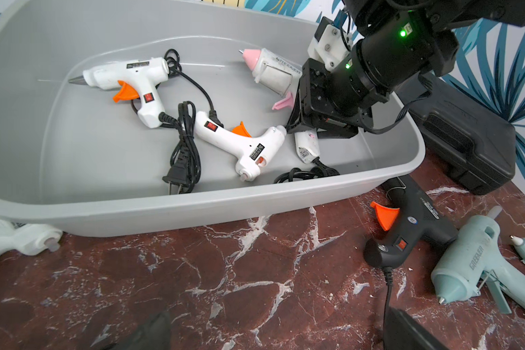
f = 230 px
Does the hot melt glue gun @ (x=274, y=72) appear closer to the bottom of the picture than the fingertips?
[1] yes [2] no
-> 2
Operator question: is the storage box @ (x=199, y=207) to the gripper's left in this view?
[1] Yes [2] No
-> 1
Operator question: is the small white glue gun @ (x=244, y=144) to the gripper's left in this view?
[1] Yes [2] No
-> 1
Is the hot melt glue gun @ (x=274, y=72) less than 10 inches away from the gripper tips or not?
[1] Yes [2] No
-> 2
